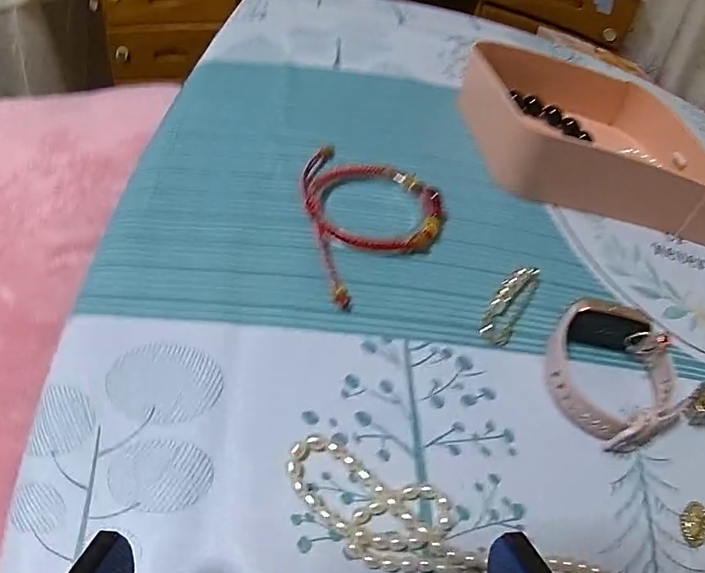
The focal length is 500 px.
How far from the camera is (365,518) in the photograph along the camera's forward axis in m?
0.149

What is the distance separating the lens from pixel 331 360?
0.607 ft

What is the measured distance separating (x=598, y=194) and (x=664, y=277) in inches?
2.43

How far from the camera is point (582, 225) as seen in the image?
268mm

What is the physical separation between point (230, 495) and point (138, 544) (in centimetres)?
3.5

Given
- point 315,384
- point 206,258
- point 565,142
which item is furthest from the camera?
point 565,142

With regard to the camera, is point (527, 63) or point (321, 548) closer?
point (321, 548)

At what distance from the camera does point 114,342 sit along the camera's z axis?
0.177 meters

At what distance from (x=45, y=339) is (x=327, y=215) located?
229 mm

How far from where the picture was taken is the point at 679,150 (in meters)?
0.318

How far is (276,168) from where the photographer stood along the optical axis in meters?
0.254

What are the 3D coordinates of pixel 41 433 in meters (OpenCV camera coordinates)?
(-0.112, 0.048, 0.148)

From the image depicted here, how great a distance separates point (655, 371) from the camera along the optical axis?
200 mm

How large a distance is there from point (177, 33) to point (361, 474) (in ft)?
3.823

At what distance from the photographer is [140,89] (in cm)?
53.8

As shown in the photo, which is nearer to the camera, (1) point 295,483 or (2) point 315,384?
(1) point 295,483

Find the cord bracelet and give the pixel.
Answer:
(373, 212)

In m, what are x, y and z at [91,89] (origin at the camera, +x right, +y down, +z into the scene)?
(-0.654, -0.561, 1.126)
